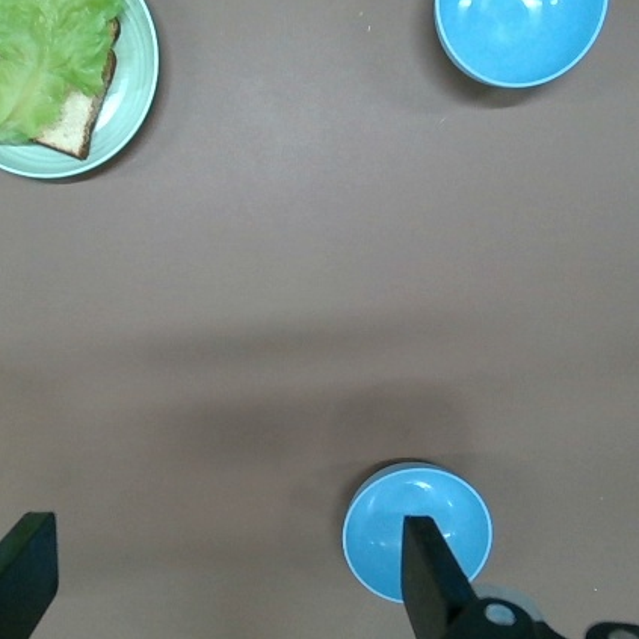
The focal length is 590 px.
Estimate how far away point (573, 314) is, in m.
0.537
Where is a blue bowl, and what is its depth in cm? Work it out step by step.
Location: (521, 2)
Edges: (435, 12), (605, 12)
Apparent size = 605 - 435 = 170 px
Physical size ≈ 12.8 cm
Distance = focal length * physical size / apparent size = 590 * 12.8 / 170 = 44.4 cm
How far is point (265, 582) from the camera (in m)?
0.587
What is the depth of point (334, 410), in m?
0.555
